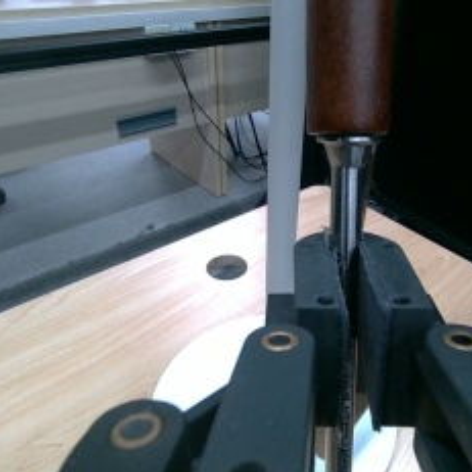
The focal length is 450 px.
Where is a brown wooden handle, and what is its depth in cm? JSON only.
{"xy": [352, 25], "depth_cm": 8.9}
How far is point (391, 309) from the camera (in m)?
0.077
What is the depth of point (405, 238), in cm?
60.9
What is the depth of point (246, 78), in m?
1.651
